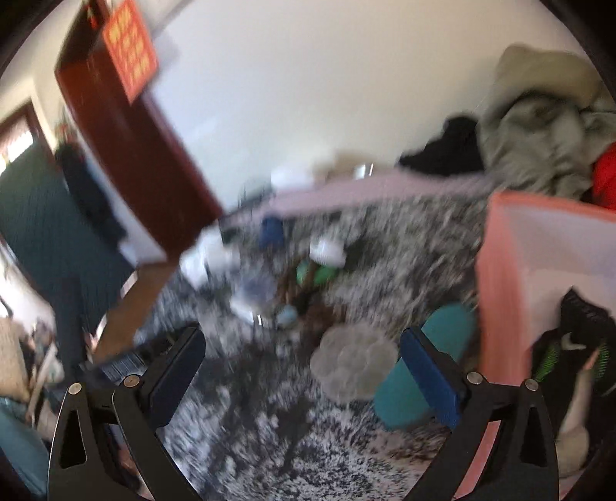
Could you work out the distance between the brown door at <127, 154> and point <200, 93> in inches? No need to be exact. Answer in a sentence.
It's about 30 inches.
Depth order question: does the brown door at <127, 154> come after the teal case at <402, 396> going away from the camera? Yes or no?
Yes.
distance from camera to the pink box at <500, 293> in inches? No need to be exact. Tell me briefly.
Estimated at 7 inches.
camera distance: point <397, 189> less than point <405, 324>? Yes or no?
No.
